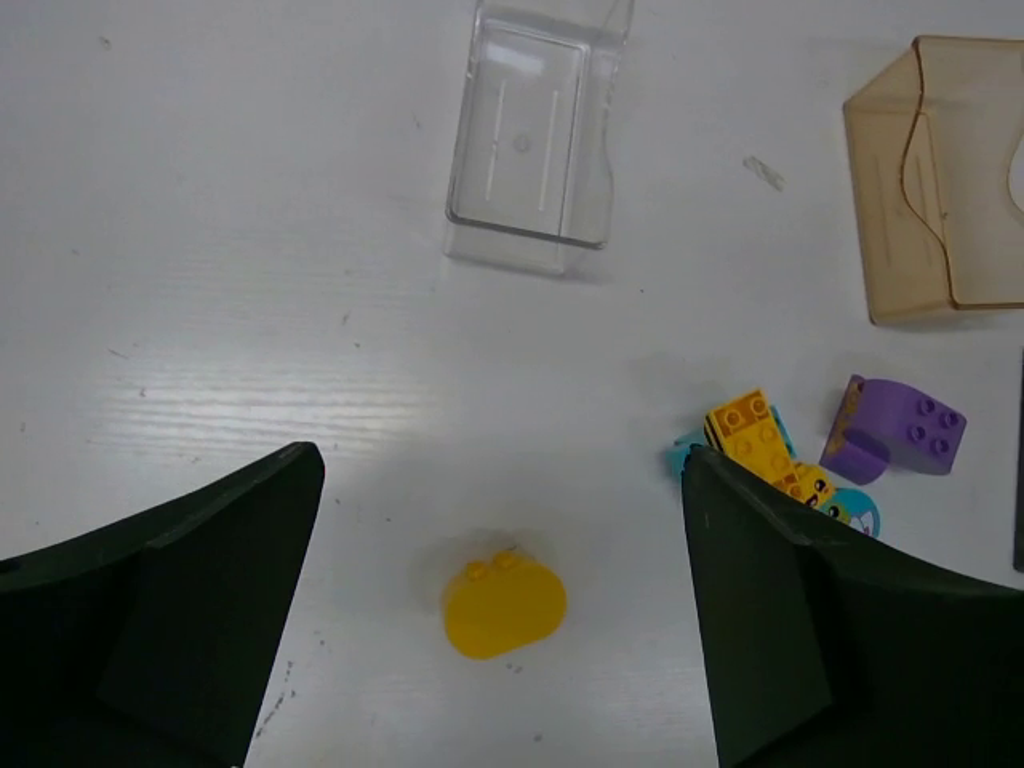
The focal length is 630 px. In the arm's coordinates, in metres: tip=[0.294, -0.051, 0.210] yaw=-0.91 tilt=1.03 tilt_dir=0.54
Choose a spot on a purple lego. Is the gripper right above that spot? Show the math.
Purple lego: pixel (890, 423)
Going straight down, the gripper lands at: (429, 469)
Gap right in the picture ~ 0.244 m
Gap up in the picture ~ 0.027 m
Picture right, in the arm's axes = (cos(yaw), sin(yaw)) = (cos(-0.91), sin(-0.91)) = (0.614, -0.790)
Picture up, in the arm's axes = (-sin(yaw), cos(yaw)) = (0.790, 0.614)
Move = gap right * picture right + gap up * picture up = 0.244 * (0.614, -0.790) + 0.027 * (0.790, 0.614) = (0.171, -0.176) m
Target = tip + move = (0.294, -0.051) + (0.171, -0.176) = (0.465, -0.227) m
Length of the move = sqrt(0.171**2 + (-0.176)**2) = 0.245 m
Lined up (within 0.02 m)? 0.245 >= 0.02, so no
